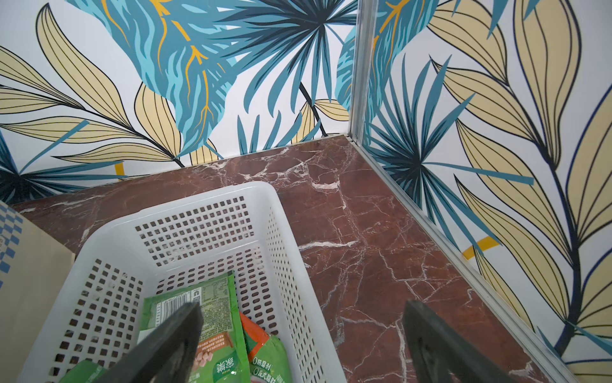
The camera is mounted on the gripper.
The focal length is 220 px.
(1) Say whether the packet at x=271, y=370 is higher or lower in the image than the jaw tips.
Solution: lower
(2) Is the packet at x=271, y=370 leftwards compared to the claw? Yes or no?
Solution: yes
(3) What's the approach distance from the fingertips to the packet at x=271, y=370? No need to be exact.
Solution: 0.07m
